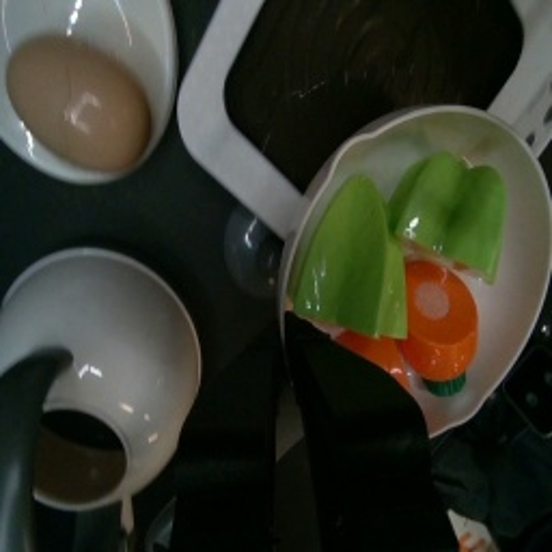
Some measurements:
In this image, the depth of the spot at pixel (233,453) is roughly seventy millimetres.
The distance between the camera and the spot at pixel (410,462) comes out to seventy-one millimetres.
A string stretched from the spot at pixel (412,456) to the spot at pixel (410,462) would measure one millimetre.
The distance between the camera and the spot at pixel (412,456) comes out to seventy-one millimetres.
